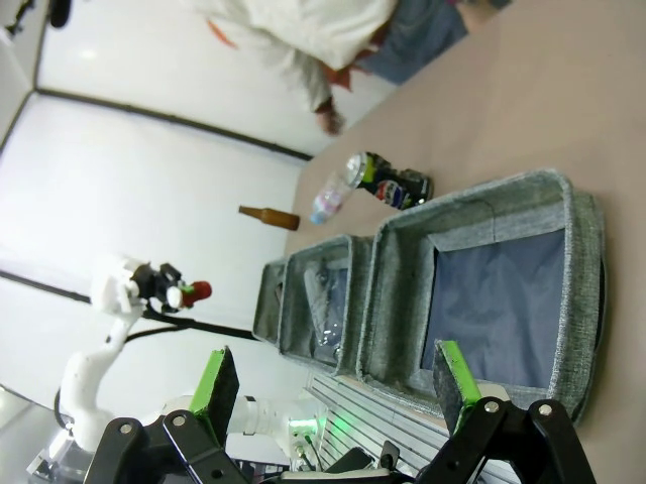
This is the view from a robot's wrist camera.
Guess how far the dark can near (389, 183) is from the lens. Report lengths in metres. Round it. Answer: 0.53 metres
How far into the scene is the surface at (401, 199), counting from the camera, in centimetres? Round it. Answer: 54 centimetres
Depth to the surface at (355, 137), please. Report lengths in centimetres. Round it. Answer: 89 centimetres
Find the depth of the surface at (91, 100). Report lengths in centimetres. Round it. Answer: 149 centimetres
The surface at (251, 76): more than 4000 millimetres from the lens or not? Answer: nope
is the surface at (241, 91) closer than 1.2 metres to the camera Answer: nope
